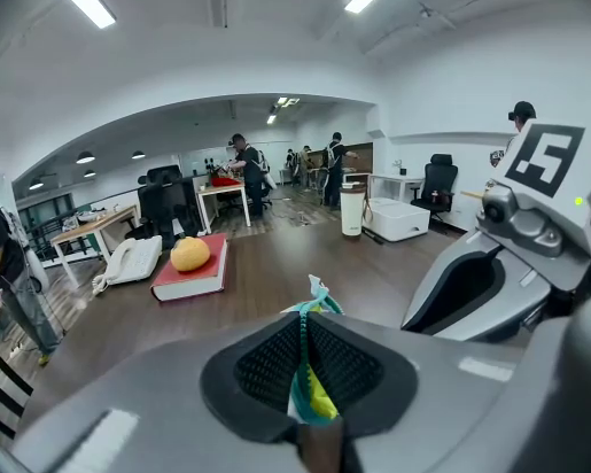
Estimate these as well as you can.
Operator: i need the depth for point (175,128)
(Unit: m) Return JSON.
Robot: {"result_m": 4.14}
Operator: What depth does the camera see point (194,261) at (m)? Return JSON.
Robot: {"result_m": 0.39}
Operator: How far away from the viewer does point (290,313) sit (m)? Return JSON.
Robot: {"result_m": 0.11}
